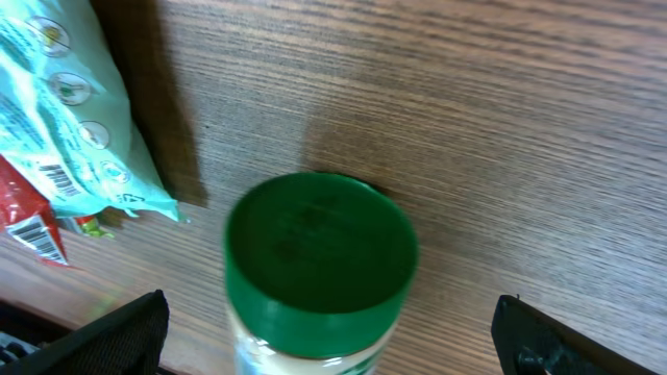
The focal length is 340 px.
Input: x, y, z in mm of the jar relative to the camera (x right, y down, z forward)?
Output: (-3, 17, 107)
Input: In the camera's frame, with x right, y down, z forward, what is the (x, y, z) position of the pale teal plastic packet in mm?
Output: (-107, -17, 139)
